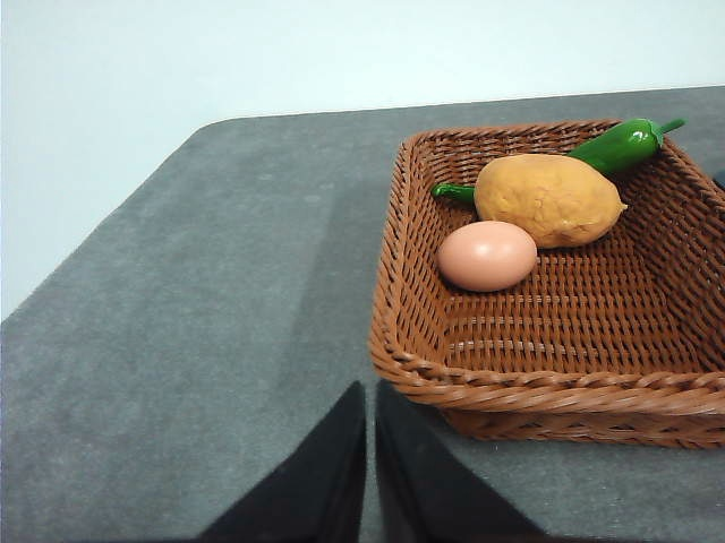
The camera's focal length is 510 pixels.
Depth check: which is nearer the camera, the pale egg located at (487, 255) or the wicker basket located at (419, 341)?
Options: the wicker basket | the pale egg

the wicker basket

Depth check: which is nearer the camera, the green pepper located at (617, 143) or the point at (483, 311)?
Options: the green pepper located at (617, 143) | the point at (483, 311)

the point at (483, 311)

Depth check: which is nearer the camera, the point at (39, 430) or the orange-brown lumpy fruit located at (549, 200)?
Options: the orange-brown lumpy fruit located at (549, 200) | the point at (39, 430)

the point at (39, 430)

Depth check: which is nearer the camera, the point at (117, 510) or the point at (246, 147)?
Options: the point at (246, 147) | the point at (117, 510)

the point at (117, 510)

Depth check: which is nearer the camera, the point at (645, 294) or the point at (526, 501)?
Options: the point at (526, 501) | the point at (645, 294)

the point at (526, 501)

Depth reading at the point at (346, 25)?
Options: 230 mm | 647 mm | 386 mm

647 mm

I need the actual distance from the orange-brown lumpy fruit located at (549, 200) to the pale egg located at (487, 255), not the on-screen one.
Options: 38 mm | 59 mm | 25 mm | 16 mm

59 mm

